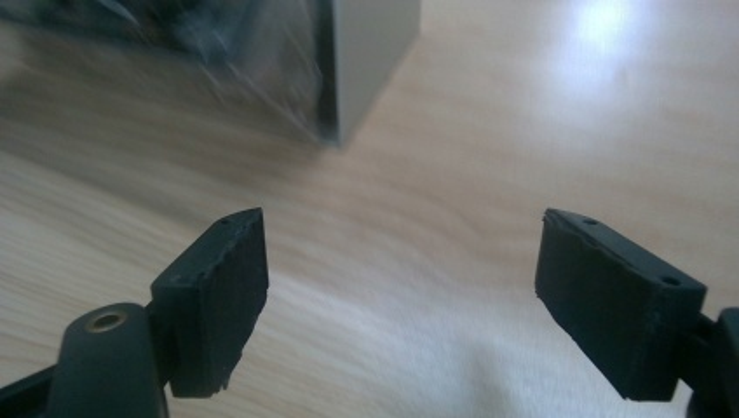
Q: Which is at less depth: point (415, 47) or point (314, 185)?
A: point (314, 185)
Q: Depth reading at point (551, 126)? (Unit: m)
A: 0.202
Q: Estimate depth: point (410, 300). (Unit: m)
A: 0.152
